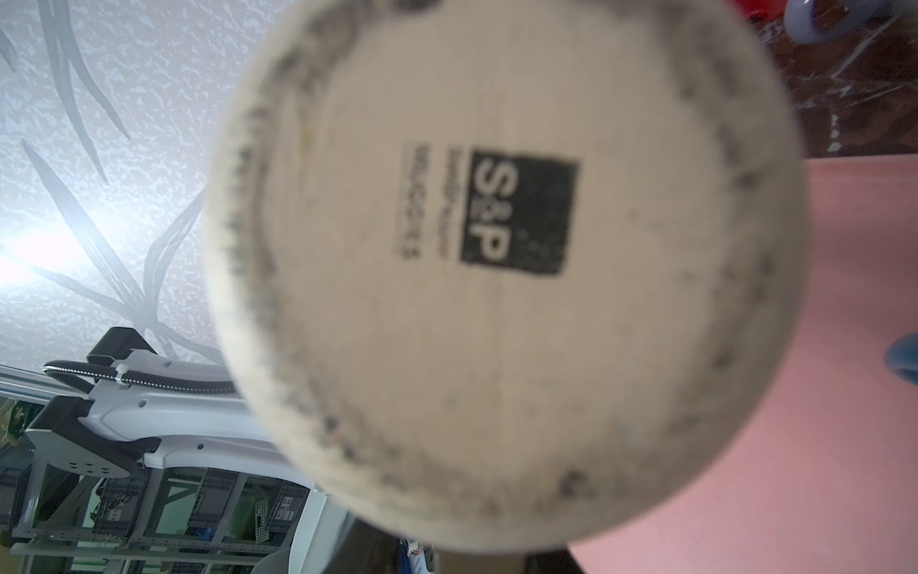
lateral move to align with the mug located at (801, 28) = Right 22.2 centimeters
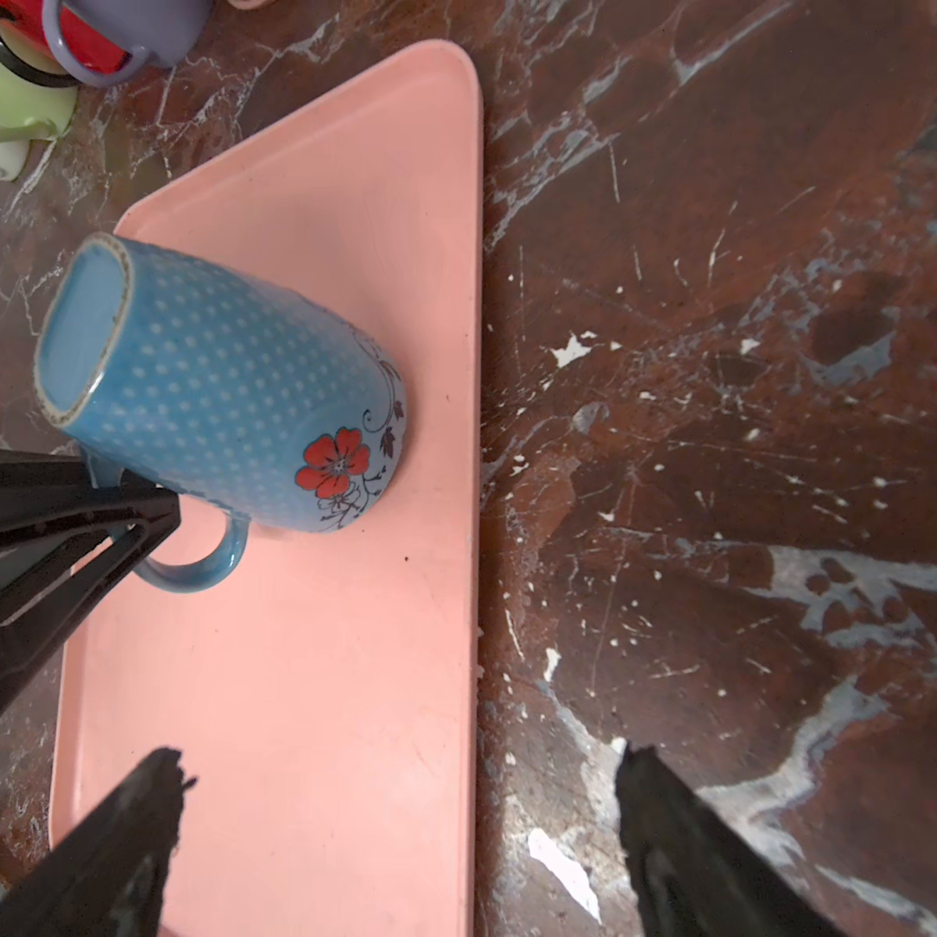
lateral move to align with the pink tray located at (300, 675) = Left 3.8 centimeters
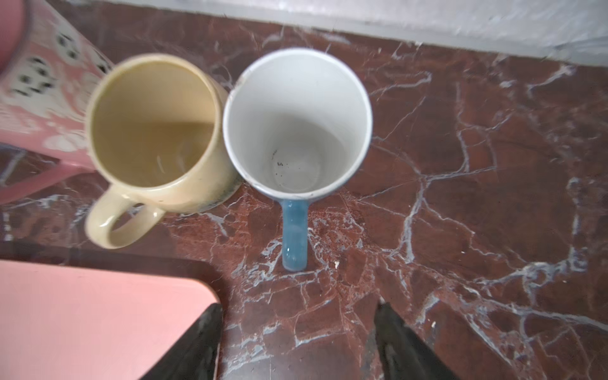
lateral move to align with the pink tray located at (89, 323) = Left 18.6 centimeters
